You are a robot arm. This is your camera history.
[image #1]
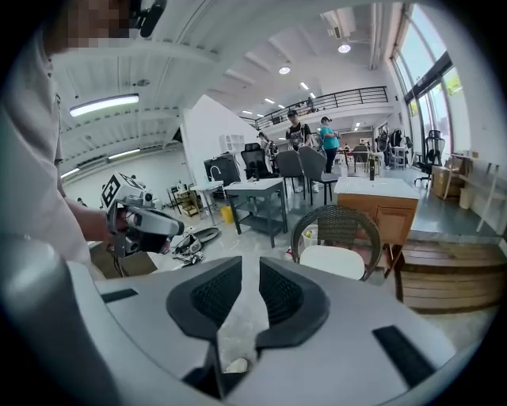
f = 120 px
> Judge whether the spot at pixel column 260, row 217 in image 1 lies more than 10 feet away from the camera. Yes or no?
no
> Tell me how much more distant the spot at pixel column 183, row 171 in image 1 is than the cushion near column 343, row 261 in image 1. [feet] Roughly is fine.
15 feet
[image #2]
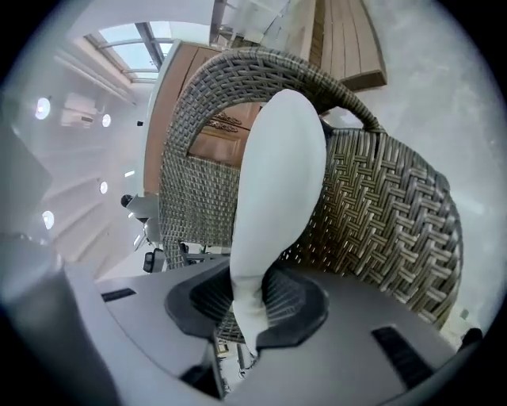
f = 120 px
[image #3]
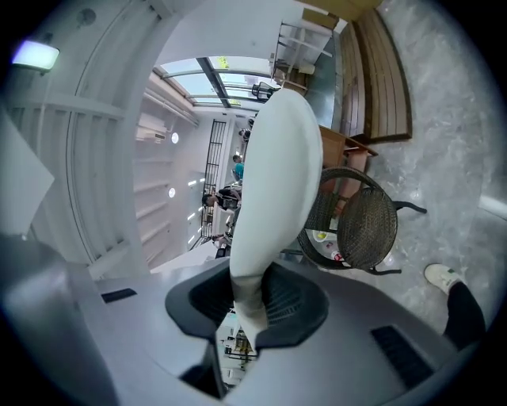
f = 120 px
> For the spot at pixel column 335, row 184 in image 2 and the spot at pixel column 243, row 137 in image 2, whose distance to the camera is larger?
the spot at pixel column 243, row 137 in image 2
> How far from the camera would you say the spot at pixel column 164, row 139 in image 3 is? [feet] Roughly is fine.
16 feet
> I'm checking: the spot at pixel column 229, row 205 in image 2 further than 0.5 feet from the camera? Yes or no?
yes
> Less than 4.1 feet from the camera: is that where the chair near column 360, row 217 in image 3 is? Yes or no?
yes
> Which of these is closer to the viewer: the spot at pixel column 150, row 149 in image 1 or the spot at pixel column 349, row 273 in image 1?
the spot at pixel column 349, row 273 in image 1
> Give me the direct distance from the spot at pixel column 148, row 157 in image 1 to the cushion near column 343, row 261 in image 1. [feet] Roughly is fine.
21 feet
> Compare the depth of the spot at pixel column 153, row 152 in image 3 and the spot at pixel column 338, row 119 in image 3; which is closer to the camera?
the spot at pixel column 338, row 119 in image 3
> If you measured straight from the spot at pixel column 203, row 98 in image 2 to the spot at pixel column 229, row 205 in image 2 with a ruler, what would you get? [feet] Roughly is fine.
1 foot
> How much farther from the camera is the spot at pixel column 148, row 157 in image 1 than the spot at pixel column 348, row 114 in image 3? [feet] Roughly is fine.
11 feet
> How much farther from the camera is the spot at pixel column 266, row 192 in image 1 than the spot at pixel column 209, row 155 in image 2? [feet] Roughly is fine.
3 feet
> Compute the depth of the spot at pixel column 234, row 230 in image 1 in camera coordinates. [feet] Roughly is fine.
7 feet
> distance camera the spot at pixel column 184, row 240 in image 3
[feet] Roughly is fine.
24 feet
